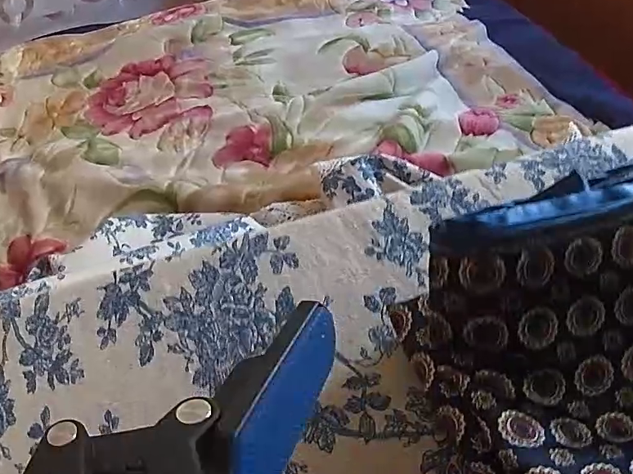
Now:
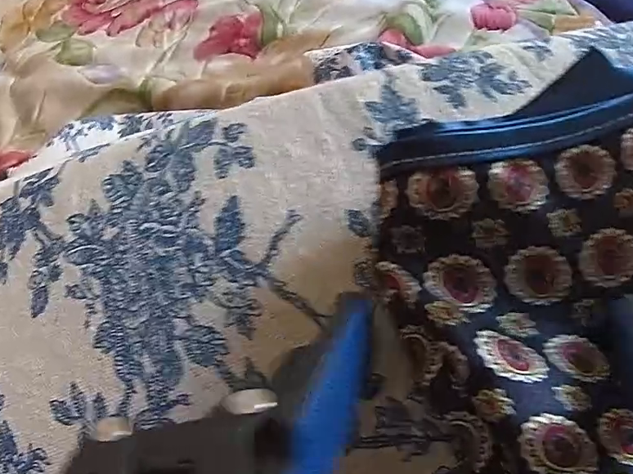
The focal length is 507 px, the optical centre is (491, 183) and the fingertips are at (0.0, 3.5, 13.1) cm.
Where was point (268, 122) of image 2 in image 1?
[305, 236]
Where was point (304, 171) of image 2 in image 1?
[333, 270]
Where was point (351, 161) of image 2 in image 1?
[365, 263]
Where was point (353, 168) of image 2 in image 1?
[367, 268]
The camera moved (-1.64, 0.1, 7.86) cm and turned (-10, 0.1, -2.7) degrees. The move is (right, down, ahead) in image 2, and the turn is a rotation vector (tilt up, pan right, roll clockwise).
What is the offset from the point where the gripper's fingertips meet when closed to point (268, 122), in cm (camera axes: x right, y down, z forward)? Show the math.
Match in image 1: (305, 236)
Lens distortion: too large to triangulate
Estimated depth ≈ 16.0 cm
Right of the camera ≈ -7.6 cm
Down from the camera ≈ -2.0 cm
Offset = (right, down, depth) - fingertips = (-7.6, -2.0, 16.0) - (0.0, 3.5, 13.1) = (-7.6, -5.5, 2.9) cm
Is that point where the fingertips would close? no
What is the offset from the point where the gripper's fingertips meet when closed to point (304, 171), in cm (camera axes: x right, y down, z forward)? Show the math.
Match in image 1: (333, 270)
Lens distortion: small
Corrected for the turn = (333, 270) rotated by (10, -0.1, 2.7) degrees = (332, 173)
Shift in x = 332 - 304 = 28 px
Pixels from centre = 332 - 491 = -159 px
Depth = (focal length · move right - pixels from centre · move ahead) / shift = (507 · (-1.64) - (-159) · 7.86) / 28 = (-831.48 - (-1249.74)) / 28 = 418.26 / 28 = 14.9 cm
Right of the camera ≈ -5.8 cm
Down from the camera ≈ -0.4 cm
Offset = (right, down, depth) - fingertips = (-5.8, -0.4, 14.9) - (0.0, 3.5, 13.1) = (-5.8, -3.9, 1.8) cm
Is that point where the fingertips would close? no
